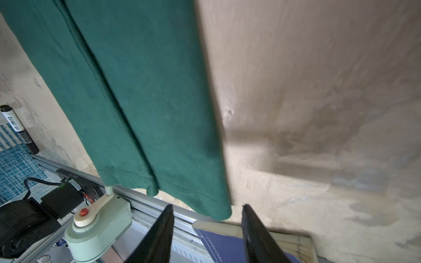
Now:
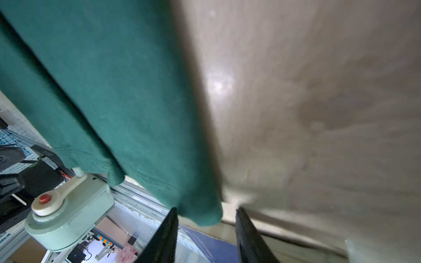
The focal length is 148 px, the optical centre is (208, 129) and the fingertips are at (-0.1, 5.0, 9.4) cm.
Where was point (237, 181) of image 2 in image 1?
[241, 187]
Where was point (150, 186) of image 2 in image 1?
[182, 194]
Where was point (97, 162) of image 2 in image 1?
[140, 179]
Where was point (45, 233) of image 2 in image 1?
[79, 242]
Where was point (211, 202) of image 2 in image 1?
[225, 201]
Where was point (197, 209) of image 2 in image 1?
[215, 207]
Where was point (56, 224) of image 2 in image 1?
[88, 235]
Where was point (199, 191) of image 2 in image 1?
[217, 195]
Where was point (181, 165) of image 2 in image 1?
[209, 176]
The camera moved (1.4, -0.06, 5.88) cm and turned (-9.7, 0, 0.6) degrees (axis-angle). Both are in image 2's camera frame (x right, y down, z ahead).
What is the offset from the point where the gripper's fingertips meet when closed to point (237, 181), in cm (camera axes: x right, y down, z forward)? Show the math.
In image 1: (241, 187)
Lens distortion: small
Corrected for the turn = (241, 187) rotated by (9.7, 0, -0.6) degrees = (240, 159)
Parallax in y = 159 - 181 = -22 px
Pixels from centre = 159 - 129 = 30 px
Depth = (focal length * move down - pixels from centre * move ahead) / parallax = (148 * (-0.06) - 30 * 5.88) / (-22) = (-8.88 - 176.4) / (-22) = -185.28 / (-22) = 8.4 cm
Right of the camera ≈ 1.7 cm
Down from the camera ≈ 2.7 cm
Offset = (right, down, depth) - fingertips = (1.7, 2.7, 8.4) - (-0.1, 5.0, 9.4) = (1.8, -2.3, -1.0) cm
Would the fingertips close on that exact spot? no
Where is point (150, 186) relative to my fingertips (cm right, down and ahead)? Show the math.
In image 1: (182, 194)
Lens distortion: small
Corrected for the turn = (182, 194) rotated by (9.7, 0, -0.6) degrees = (184, 166)
Parallax in x = 184 - 150 = 34 px
Pixels from centre = 184 - 208 = -24 px
Depth = (focal length * move right - pixels from centre * move ahead) / parallax = (148 * 1.4 - (-24) * 5.88) / 34 = (207.2 - (-141.12)) / 34 = 348.32 / 34 = 10.2 cm
Right of the camera ≈ -4.0 cm
Down from the camera ≈ 3.7 cm
Offset = (right, down, depth) - fingertips = (-4.0, 3.7, 10.2) - (-0.1, 5.0, 9.4) = (-3.9, -1.3, 0.8) cm
Would the fingertips close on that exact spot? maybe
